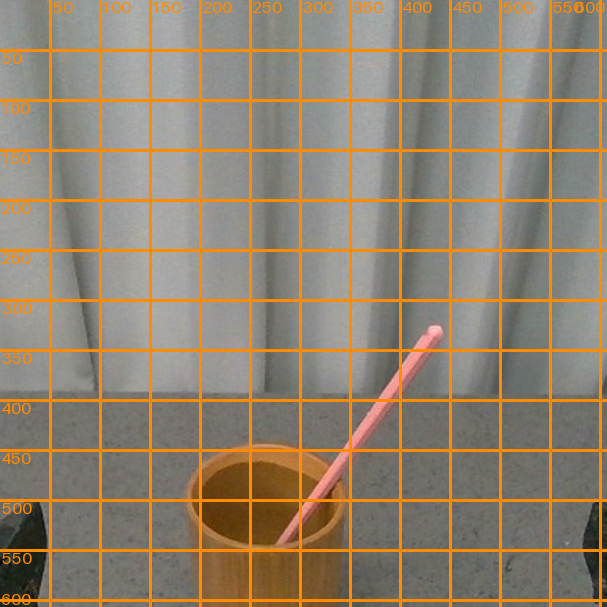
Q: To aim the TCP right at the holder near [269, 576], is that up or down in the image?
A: Down
